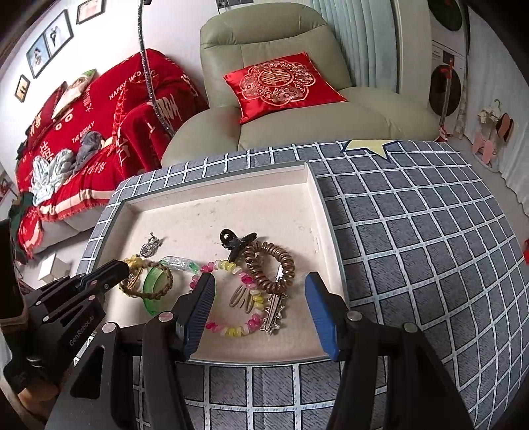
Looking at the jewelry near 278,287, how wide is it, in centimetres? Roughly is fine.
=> 4 centimetres
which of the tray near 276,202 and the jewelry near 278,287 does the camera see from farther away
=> the tray
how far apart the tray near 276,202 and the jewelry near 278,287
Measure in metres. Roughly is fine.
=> 0.11 metres
